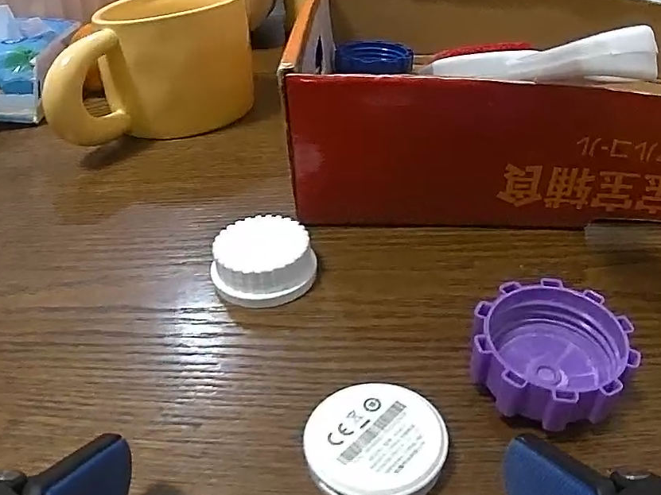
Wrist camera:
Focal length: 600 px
Going straight to the white screw cap near x=266, y=263 from the purple cap near x=553, y=357, does the wrist move toward the image's left or right side?
Answer:
left
Viewed from the camera, which direction does the purple cap near x=553, y=357 move if it trades places with the white screw cap near x=266, y=263: right or left?
Answer:
left
